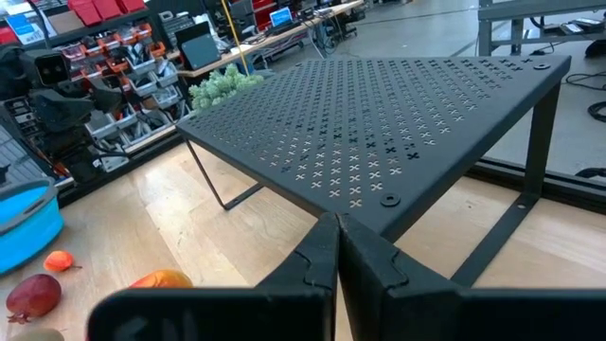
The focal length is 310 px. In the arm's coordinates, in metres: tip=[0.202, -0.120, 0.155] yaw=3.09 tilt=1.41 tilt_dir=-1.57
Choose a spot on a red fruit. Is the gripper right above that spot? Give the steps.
Red fruit: at (34, 296)
Going straight down, the gripper lands: below the picture
Offset right in the picture ≈ -0.375 m
Offset up in the picture ≈ 0.144 m
Picture right, in the arm's axes = (cos(yaw), sin(yaw)) = (cos(3.09), sin(3.09)) = (-0.999, 0.052)
Picture up, in the arm's axes = (-sin(yaw), cos(yaw)) = (-0.052, -0.999)
Move = offset right × picture right + offset up × picture up = -0.375 × (-0.999, 0.052) + 0.144 × (-0.052, -0.999) = (0.367, -0.163) m
New position = tip + move = (0.202, -0.120) + (0.367, -0.163) = (0.569, -0.283) m
Distance to move = √(0.367² + (-0.163)²) = 0.402 m
Lined up (within 0.02 m)? 0.402 ≥ 0.02, so no
